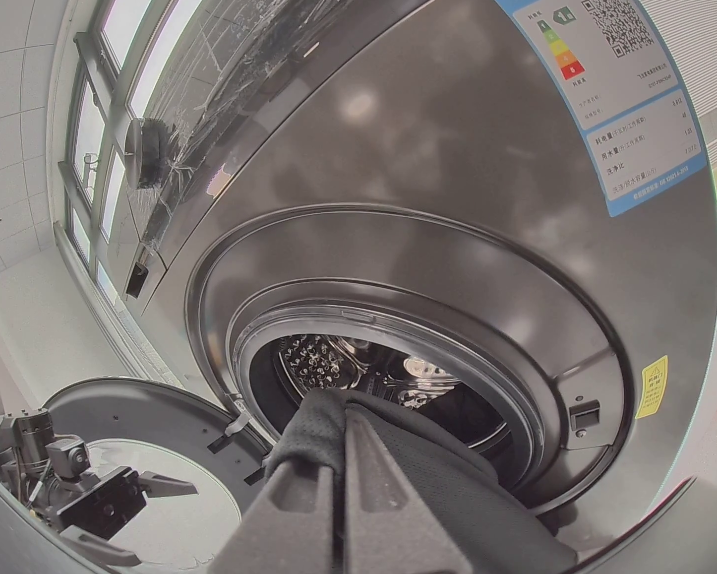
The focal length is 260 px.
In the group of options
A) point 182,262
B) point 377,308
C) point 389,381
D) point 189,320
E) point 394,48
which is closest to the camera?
point 394,48

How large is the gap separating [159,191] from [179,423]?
0.296 m

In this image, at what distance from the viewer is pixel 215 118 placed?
0.118m

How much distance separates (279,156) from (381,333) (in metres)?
0.120

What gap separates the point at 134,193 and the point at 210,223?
0.122 m

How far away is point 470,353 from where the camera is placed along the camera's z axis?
0.149 meters

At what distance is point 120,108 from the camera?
3.049 ft

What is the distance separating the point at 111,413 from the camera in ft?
0.766

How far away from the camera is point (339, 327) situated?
172mm

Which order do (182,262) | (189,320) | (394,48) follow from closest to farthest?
(394,48) < (182,262) < (189,320)

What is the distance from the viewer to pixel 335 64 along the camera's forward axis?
0.092 meters

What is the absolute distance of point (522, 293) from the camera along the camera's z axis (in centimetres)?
12.2

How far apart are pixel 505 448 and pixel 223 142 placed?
0.385m

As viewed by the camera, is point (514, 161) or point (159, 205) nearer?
point (514, 161)

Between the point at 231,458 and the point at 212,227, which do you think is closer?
the point at 212,227

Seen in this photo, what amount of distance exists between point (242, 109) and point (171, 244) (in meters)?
0.147

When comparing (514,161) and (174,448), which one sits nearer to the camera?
(514,161)

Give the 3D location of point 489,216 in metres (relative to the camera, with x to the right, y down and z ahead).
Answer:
(0.059, -0.031, 0.108)

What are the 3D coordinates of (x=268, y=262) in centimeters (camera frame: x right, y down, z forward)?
(-6.4, -1.8, 17.6)

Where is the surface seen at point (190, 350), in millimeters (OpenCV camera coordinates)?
(-223, 88, 298)

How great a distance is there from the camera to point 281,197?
0.455 feet

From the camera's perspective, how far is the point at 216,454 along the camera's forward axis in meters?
0.292

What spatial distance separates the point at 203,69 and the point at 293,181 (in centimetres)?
9.6
